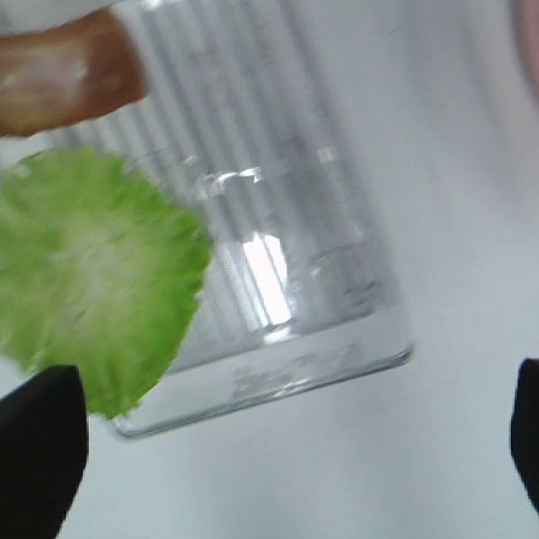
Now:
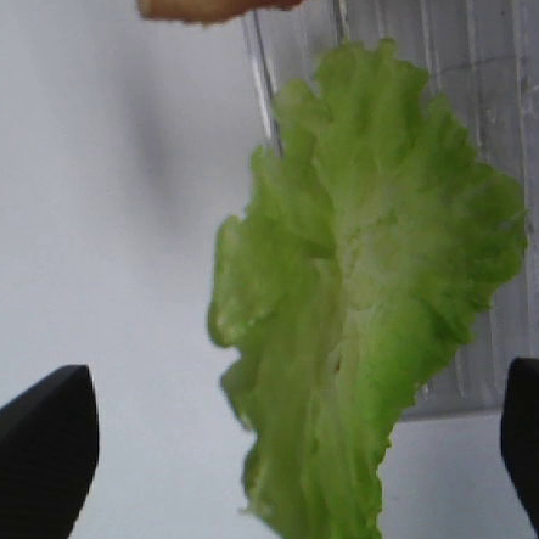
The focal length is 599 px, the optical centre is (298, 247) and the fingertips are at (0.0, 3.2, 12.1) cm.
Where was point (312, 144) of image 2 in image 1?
[36, 195]
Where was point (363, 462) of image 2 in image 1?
[116, 373]
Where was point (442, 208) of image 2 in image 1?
[154, 231]
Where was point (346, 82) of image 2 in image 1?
[62, 165]
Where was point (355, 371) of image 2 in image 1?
[104, 323]
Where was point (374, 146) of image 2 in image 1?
[94, 198]
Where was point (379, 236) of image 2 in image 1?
[111, 248]
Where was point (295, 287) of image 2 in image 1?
[27, 261]
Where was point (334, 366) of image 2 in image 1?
[77, 313]
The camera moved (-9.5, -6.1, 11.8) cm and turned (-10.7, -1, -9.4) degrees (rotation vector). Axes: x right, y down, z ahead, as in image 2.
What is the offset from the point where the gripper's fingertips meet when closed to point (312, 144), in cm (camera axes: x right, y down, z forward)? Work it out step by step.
Same point in image 1: (36, 195)
Lens distortion: small
With the camera's turn undone = (36, 195) rotated by (10.7, 1, 9.4) degrees = (60, 37)
Parallax in x = 60 − 312 = -252 px
Pixels from centre = 60 − 298 = -238 px
Depth = (focal length × move right − pixels from centre × move ahead) / parallax = (599 × (-9.5) − (-238) × 11.8) / (-252) = (-5690.5 − (-2808.4)) / (-252) = -2882.1 / (-252) = 11.4 cm
Right of the camera = (x − centre x) × depth / focal length = (312 − 298) × 11.4 / 599 = 0.3 cm
Down from the camera = (y − centre y) × depth / focal length = (144 − 247) × 11.4 / 599 = -2.0 cm
From the fingertips = (right, down, depth) − fingertips = (0.3, -2.0, 11.4) − (0.0, 3.2, 12.1) = (0.3, -5.2, -0.7) cm
Would the fingertips close on that exact spot? no
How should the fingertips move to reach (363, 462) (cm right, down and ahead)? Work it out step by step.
Same point in image 1: (116, 373)
Lens distortion: small
With the camera's turn undone = (116, 373) rotated by (10.7, 1, 9.4) degrees = (122, 230)
Parallax in x = 122 − 363 = -241 px
Pixels from centre = 122 − 298 = -176 px
Depth = (focal length × move right − pixels from centre × move ahead) / parallax = (599 × (-9.5) − (-176) × 11.8) / (-241) = (-5690.5 − (-2076.8)) / (-241) = -3613.7 / (-241) = 15.0 cm
Right of the camera = (x − centre x) × depth / focal length = (363 − 298) × 15.0 / 599 = 1.6 cm
Down from the camera = (y − centre y) × depth / focal length = (462 − 247) × 15.0 / 599 = 5.4 cm
From the fingertips = (right, down, depth) − fingertips = (1.6, 5.4, 15.0) − (0.0, 3.2, 12.1) = (1.6, 2.2, 2.9) cm
Would the fingertips close on that exact spot? no
